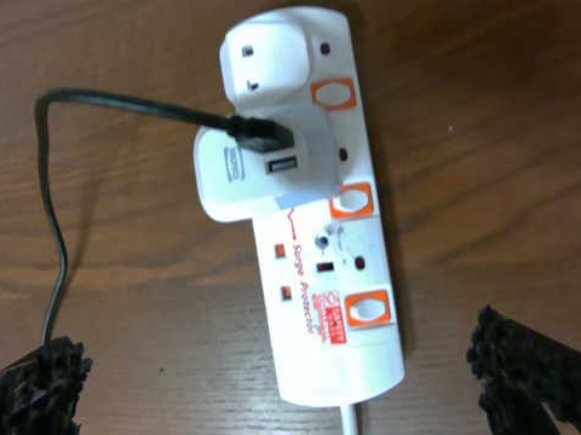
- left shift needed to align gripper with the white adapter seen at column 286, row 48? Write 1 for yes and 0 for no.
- 0
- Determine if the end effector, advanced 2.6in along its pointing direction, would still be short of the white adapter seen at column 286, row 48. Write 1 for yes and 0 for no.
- 1
